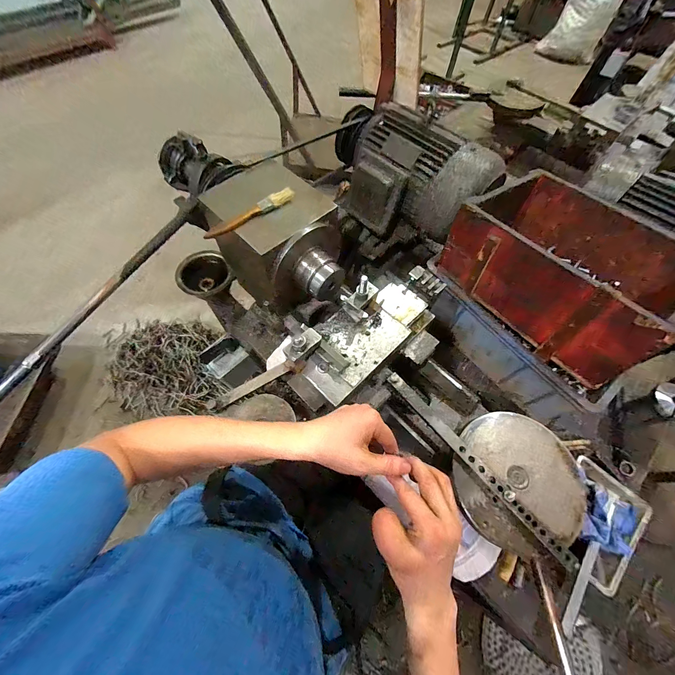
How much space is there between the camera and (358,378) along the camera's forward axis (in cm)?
44.8

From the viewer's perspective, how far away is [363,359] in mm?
465

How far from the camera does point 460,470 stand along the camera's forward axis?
17.34 inches

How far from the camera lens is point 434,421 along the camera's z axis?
1.535 ft

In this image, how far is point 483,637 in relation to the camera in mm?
1025

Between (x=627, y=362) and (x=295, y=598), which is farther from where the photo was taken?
(x=627, y=362)

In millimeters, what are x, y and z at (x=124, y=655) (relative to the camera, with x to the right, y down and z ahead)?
(-115, 172, 159)

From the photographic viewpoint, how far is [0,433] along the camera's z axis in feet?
3.60

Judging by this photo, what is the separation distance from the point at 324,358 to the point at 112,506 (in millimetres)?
289

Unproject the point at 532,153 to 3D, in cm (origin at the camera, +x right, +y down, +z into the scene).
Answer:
(69.3, -65.4, 104.9)

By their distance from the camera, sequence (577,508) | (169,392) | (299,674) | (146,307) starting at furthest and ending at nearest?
(146,307)
(169,392)
(577,508)
(299,674)

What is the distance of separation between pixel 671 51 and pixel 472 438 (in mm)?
2678

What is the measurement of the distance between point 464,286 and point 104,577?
2.088 ft

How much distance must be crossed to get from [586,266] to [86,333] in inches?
79.00

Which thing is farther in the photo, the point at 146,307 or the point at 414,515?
the point at 146,307

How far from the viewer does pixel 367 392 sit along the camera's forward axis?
503mm

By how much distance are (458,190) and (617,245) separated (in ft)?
1.03

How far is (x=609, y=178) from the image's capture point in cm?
63.3

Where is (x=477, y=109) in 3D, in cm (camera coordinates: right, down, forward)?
(53.0, -86.2, 111.6)

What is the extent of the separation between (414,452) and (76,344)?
1778 millimetres

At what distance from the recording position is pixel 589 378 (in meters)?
0.49

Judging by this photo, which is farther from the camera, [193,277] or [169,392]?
[169,392]

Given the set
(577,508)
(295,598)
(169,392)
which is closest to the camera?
(295,598)
